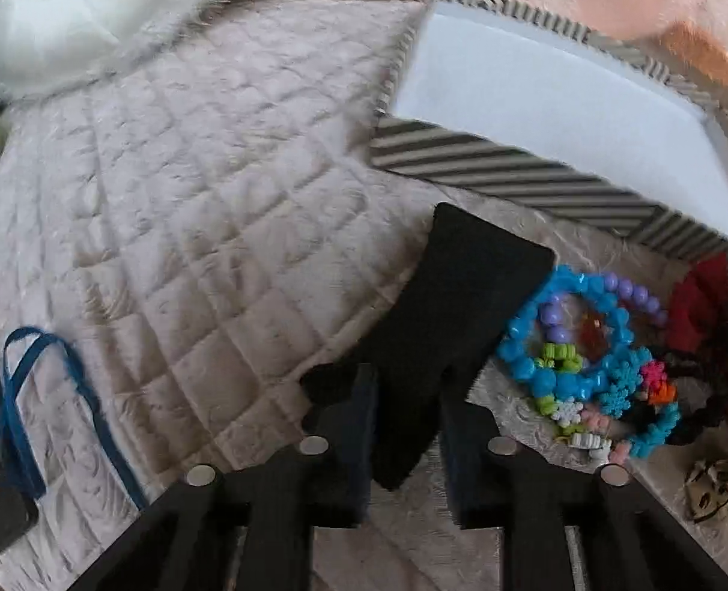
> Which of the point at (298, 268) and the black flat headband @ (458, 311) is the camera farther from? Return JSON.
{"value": "point at (298, 268)"}
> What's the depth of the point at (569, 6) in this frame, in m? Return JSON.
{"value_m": 0.260}
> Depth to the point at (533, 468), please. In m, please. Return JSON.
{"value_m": 0.067}
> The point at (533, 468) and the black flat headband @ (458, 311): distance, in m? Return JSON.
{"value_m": 0.066}
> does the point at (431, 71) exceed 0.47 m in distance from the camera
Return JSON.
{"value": false}
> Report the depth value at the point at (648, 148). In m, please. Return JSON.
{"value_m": 0.206}
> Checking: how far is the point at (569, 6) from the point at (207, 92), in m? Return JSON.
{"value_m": 0.369}
